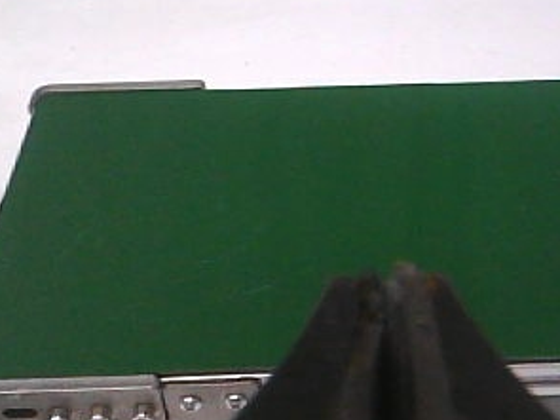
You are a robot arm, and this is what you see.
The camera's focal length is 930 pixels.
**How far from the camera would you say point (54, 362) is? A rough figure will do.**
34 cm.

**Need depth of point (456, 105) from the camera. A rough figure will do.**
42 cm.

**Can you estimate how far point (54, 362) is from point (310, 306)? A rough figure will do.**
9 cm.

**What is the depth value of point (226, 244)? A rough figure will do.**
37 cm.

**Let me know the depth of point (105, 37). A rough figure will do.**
58 cm.

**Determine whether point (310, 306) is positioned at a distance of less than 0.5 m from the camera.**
Yes.

